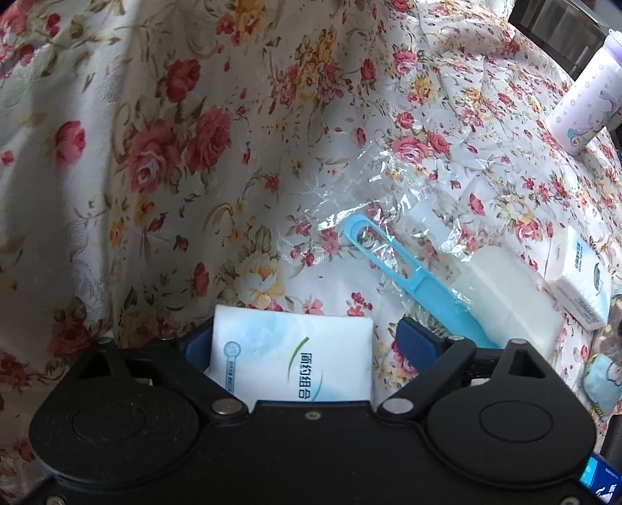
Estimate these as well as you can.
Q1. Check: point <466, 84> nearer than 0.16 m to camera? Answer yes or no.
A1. no

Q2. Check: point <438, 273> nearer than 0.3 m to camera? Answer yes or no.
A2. yes

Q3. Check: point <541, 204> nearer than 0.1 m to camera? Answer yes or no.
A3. no

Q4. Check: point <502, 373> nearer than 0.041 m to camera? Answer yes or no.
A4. no

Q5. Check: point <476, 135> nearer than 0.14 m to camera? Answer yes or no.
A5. no

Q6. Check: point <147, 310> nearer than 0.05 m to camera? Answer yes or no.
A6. no

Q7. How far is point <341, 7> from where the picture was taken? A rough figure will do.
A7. 0.14 m

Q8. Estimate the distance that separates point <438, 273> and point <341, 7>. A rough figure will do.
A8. 0.18 m

